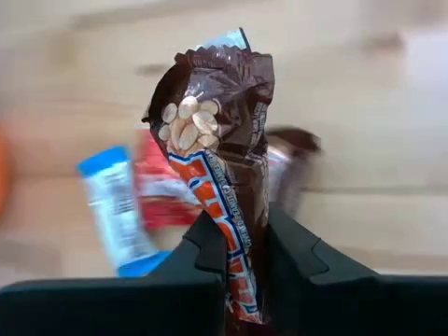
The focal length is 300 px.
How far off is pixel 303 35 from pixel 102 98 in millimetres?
146

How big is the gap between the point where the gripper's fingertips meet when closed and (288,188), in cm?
6.3

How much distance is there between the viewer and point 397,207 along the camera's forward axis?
6.62 inches

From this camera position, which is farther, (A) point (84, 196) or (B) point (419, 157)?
(A) point (84, 196)

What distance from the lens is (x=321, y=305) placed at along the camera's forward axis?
5.2 centimetres

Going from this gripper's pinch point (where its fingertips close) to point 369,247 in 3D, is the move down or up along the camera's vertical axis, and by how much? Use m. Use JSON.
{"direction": "down", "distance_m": 0.027}

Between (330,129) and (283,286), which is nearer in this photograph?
(283,286)

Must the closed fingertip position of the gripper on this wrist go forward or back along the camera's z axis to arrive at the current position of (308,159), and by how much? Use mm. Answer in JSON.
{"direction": "forward", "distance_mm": 56}

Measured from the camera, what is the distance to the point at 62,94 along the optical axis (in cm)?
23.4

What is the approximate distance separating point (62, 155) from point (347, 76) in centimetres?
21.1

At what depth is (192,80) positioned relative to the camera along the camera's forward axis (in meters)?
0.074

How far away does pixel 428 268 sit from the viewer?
0.165 metres

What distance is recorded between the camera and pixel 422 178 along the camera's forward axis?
0.164 metres

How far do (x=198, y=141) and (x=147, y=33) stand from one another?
0.171 meters

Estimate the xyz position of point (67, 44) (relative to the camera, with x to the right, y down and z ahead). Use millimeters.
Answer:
(-121, -95, 231)

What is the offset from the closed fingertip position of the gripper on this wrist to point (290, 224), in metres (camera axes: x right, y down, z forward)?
(0.009, -0.002, -0.025)

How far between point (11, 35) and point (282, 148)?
245 millimetres

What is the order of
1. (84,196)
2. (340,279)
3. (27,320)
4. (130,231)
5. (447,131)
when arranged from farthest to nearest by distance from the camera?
(84,196), (130,231), (447,131), (340,279), (27,320)

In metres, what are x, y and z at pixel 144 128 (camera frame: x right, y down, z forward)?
(-0.056, -0.028, 0.214)

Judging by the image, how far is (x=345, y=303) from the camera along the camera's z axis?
44mm

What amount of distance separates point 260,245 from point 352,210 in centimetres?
11.5

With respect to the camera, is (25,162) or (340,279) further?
(25,162)

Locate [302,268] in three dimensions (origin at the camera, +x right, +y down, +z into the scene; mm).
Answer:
(16, 21, 62)

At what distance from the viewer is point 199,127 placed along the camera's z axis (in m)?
0.072

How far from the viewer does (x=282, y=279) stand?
0.072 metres

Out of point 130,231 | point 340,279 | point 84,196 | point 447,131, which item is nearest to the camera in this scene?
point 340,279

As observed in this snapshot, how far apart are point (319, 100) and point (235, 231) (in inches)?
5.03
